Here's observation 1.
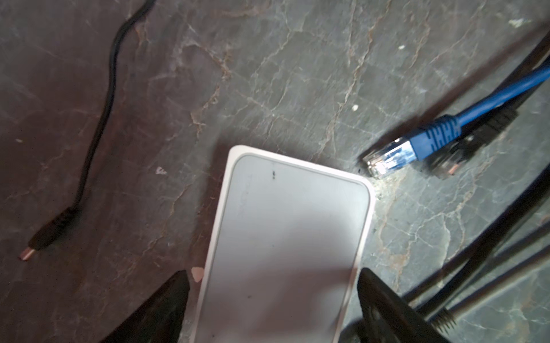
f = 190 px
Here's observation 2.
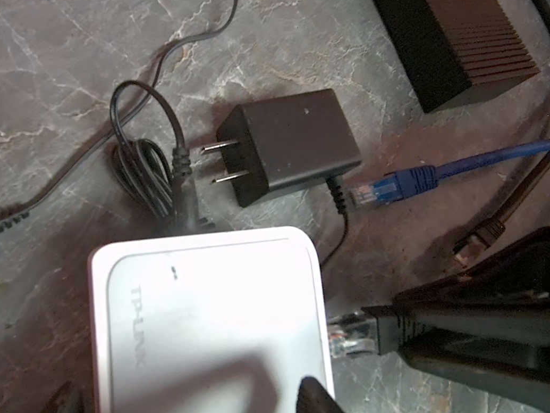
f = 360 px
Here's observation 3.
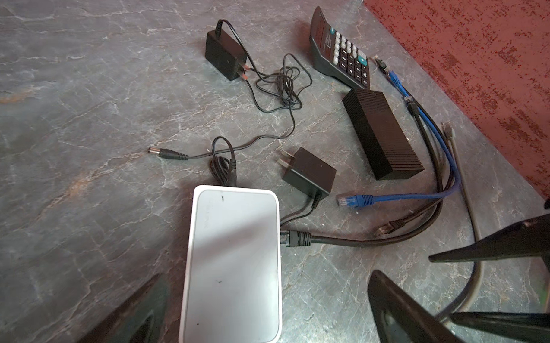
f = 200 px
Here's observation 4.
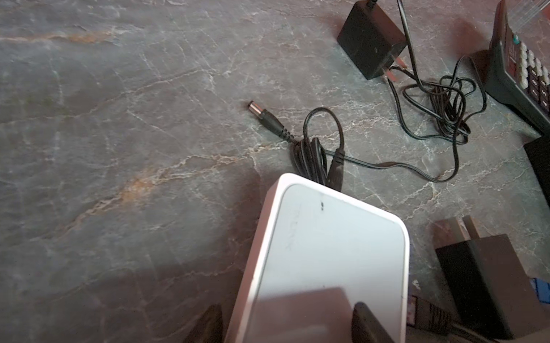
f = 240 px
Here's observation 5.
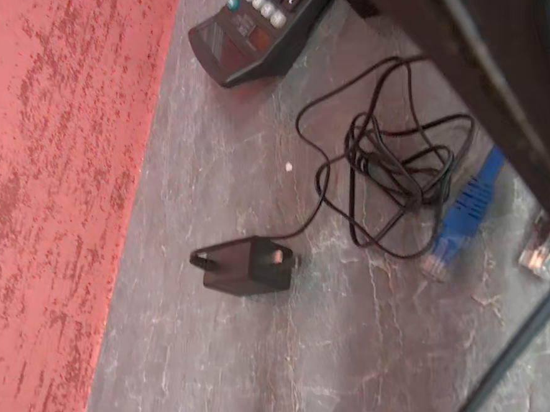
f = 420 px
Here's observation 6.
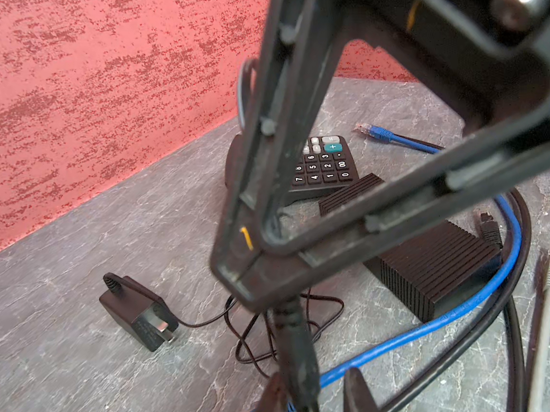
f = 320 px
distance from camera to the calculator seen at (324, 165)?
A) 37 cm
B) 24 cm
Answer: A
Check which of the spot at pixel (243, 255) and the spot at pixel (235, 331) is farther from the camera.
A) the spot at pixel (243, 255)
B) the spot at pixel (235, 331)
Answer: B
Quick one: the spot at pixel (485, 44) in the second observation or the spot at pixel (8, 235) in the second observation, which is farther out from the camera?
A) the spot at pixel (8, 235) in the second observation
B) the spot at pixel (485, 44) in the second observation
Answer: B
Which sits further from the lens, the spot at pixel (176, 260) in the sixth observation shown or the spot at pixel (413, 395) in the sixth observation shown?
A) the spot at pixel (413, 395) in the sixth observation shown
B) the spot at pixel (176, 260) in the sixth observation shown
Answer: B
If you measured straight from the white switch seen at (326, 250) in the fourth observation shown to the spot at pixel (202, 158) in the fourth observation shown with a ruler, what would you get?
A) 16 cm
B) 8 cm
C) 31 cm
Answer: B
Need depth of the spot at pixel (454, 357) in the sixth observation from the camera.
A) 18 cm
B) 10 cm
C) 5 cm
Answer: A
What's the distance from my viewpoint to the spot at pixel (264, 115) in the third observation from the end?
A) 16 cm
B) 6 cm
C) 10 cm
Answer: A
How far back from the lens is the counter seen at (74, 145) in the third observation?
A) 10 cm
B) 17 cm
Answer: B
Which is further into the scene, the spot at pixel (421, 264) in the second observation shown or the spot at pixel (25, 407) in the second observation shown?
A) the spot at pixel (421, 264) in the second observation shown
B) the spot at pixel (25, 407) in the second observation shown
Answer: A
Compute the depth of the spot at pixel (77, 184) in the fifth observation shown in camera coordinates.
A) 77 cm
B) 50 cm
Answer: B
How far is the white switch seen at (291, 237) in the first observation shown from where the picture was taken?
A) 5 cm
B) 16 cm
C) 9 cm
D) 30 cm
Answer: C
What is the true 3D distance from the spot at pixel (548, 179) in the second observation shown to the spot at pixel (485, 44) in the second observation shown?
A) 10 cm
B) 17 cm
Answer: A
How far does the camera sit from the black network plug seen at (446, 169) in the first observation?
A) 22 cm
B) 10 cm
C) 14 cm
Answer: B
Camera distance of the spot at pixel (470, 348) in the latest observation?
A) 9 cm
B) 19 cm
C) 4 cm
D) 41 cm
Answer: B
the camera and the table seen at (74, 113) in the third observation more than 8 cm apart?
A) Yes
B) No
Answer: A
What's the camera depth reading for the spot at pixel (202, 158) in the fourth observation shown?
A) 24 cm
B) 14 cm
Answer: B
